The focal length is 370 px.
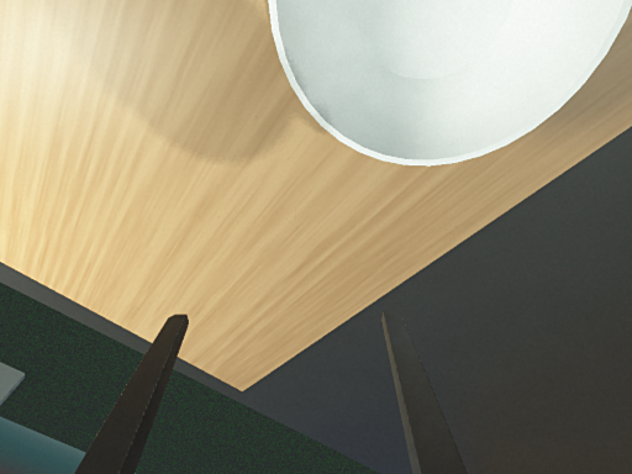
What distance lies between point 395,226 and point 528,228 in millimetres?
82

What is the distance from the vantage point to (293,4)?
0.16 meters

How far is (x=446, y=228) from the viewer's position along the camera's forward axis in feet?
0.80

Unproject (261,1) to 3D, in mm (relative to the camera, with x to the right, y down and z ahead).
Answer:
(-27, -116, 183)

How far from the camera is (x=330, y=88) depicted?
0.587 ft

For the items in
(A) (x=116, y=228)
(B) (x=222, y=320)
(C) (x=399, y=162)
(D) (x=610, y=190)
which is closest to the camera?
(C) (x=399, y=162)

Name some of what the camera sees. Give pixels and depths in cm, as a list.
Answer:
- bowl (440, 68): 18.2 cm

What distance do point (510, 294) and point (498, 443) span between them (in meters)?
0.23

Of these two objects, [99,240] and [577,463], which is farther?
[577,463]

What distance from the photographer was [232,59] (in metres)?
0.20

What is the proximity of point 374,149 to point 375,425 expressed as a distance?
1.175ft

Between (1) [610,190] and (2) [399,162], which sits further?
(1) [610,190]

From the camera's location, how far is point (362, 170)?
0.23m

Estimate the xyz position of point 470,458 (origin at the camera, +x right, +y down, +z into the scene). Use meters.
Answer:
(0.180, 0.257, 0.431)

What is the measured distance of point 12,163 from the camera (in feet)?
0.92

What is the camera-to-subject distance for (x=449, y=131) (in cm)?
18.0

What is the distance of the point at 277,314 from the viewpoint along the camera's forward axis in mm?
332

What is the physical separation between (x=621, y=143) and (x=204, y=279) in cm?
29.8
